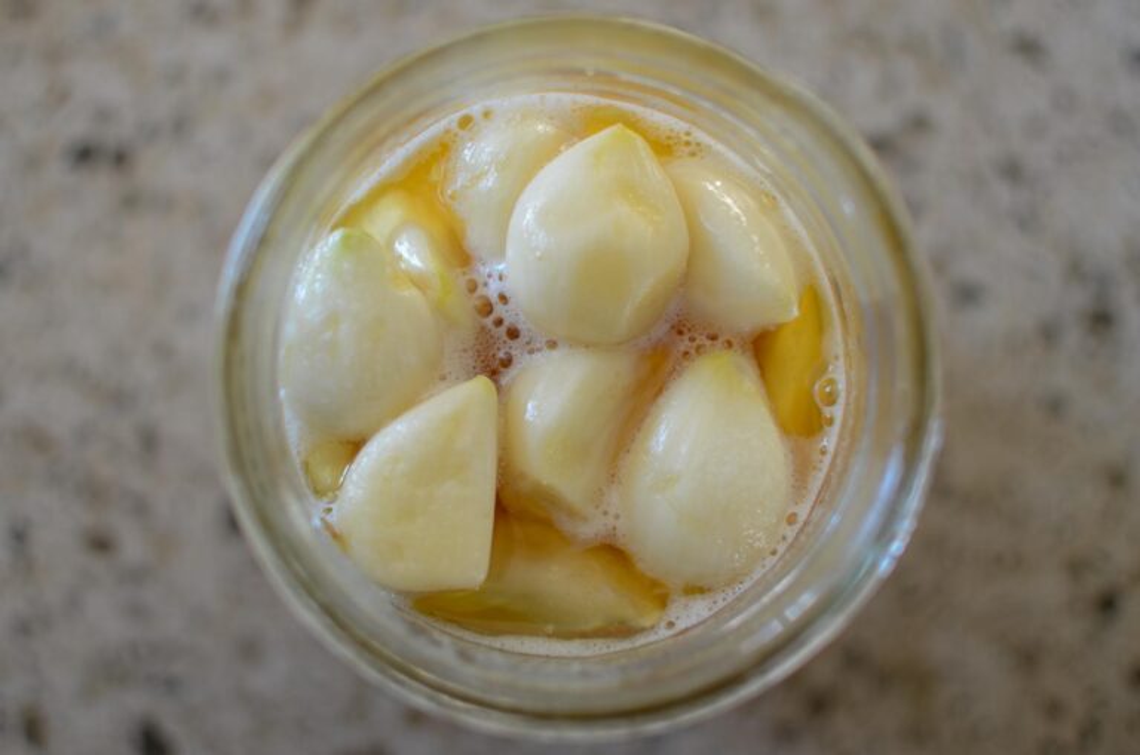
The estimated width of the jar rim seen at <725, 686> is 77 millimetres.
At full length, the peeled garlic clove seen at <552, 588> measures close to 27 millimetres.
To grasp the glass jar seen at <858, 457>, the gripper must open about 79 millimetres.
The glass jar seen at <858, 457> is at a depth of 184 millimetres.
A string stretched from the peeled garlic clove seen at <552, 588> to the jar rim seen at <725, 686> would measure 21 millimetres.
